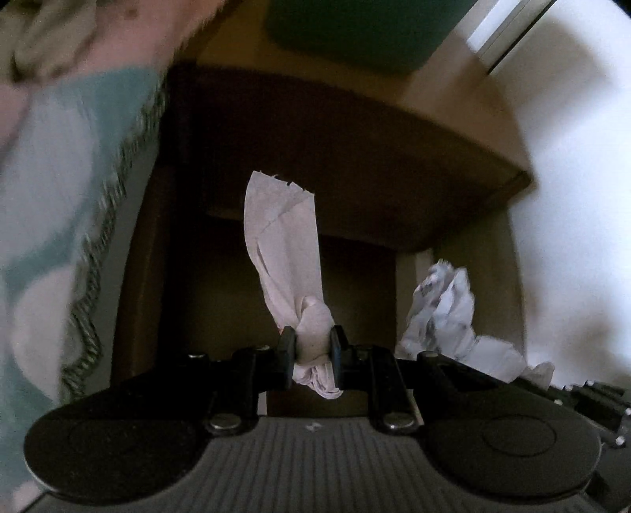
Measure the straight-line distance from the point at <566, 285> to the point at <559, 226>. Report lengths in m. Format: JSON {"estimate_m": 0.109}
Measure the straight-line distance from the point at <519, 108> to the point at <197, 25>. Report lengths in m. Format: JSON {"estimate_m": 0.654}
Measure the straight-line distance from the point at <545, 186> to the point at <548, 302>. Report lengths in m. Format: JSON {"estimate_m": 0.225}
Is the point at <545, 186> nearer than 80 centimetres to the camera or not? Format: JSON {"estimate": true}
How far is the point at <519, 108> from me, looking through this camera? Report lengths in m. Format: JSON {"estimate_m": 0.478}
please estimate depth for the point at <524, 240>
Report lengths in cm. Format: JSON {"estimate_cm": 47.4}
